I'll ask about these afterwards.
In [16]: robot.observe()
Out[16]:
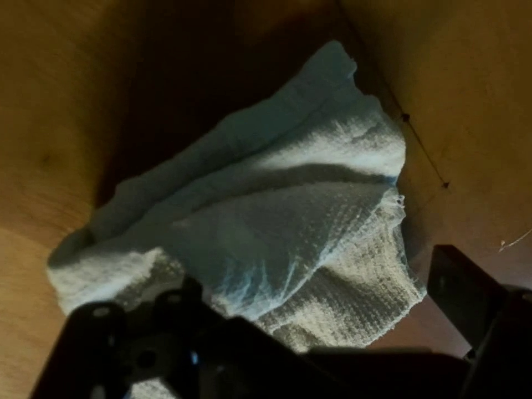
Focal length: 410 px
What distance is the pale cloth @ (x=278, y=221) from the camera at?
6.5 inches
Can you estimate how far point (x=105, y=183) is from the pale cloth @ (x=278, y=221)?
2.8 inches
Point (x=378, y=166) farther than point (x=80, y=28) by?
2.2 inches
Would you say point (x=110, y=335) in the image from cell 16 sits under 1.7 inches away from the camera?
no
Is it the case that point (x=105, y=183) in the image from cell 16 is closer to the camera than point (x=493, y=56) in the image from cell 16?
yes
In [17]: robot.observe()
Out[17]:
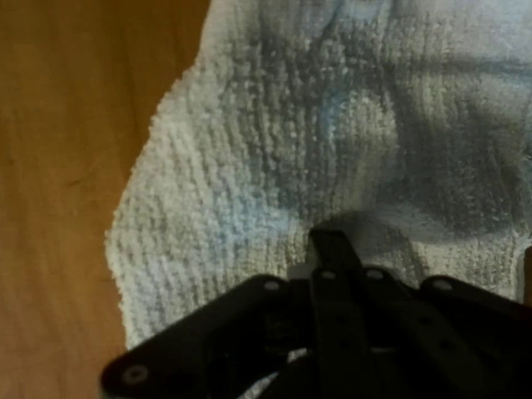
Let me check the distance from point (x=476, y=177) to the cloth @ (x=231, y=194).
4.2 inches
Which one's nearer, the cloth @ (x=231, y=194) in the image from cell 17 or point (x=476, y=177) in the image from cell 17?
the cloth @ (x=231, y=194) in the image from cell 17
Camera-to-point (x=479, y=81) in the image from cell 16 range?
8.9 inches
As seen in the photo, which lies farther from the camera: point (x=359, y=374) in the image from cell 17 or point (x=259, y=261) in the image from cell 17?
point (x=259, y=261) in the image from cell 17
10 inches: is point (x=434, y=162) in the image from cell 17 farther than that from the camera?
no
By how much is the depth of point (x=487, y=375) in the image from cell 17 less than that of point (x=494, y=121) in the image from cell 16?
6.8 inches
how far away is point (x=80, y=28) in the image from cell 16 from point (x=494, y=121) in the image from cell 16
9.1 inches
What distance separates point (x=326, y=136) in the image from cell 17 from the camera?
6.4 inches
